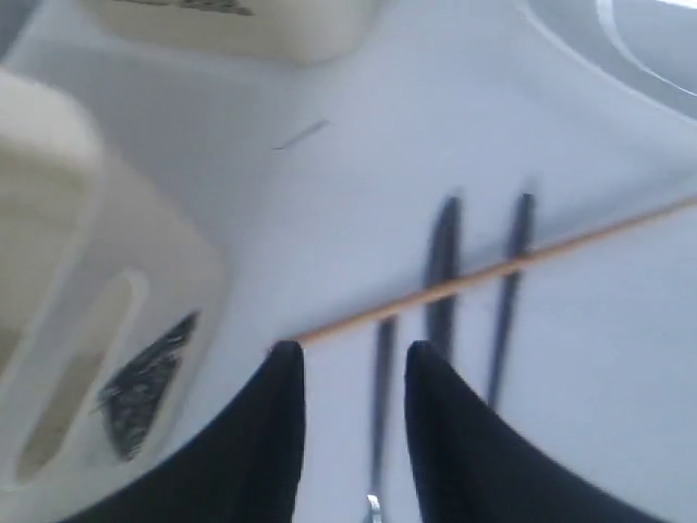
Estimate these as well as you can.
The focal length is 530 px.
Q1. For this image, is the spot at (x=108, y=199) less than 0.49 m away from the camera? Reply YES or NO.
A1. YES

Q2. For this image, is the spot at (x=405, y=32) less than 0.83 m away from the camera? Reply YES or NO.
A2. YES

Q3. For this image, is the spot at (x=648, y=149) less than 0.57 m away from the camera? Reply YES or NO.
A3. YES

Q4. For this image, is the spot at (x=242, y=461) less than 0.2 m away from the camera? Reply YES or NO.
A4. YES

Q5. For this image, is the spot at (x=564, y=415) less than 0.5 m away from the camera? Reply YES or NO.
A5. YES

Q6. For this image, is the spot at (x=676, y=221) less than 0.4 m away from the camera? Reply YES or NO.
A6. YES

